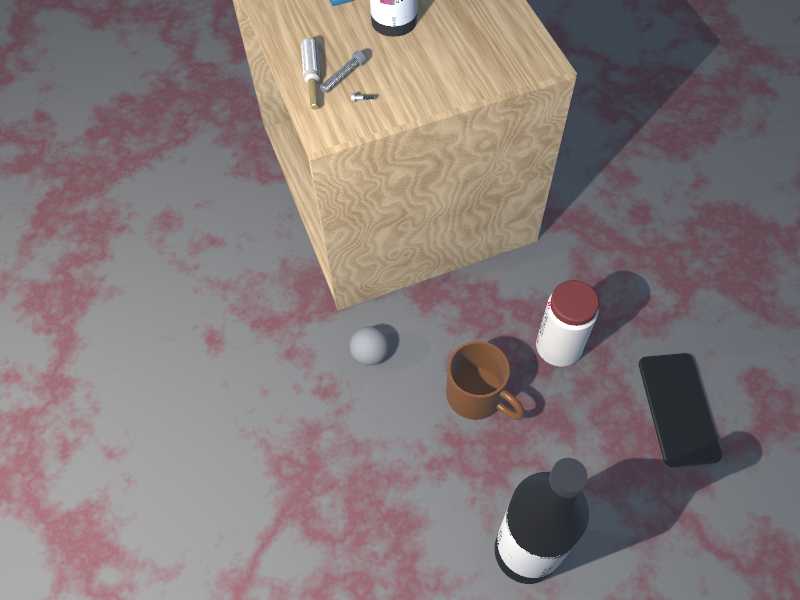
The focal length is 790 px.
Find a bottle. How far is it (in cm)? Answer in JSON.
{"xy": [543, 522], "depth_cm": 72.7}
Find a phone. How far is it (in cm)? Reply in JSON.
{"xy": [679, 410], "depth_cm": 100.1}
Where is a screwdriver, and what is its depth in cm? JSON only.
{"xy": [311, 69], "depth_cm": 85.0}
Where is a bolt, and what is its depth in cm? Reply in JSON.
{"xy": [344, 71], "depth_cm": 85.6}
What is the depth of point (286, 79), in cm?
86.7
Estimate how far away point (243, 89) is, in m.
1.299
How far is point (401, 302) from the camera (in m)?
1.096
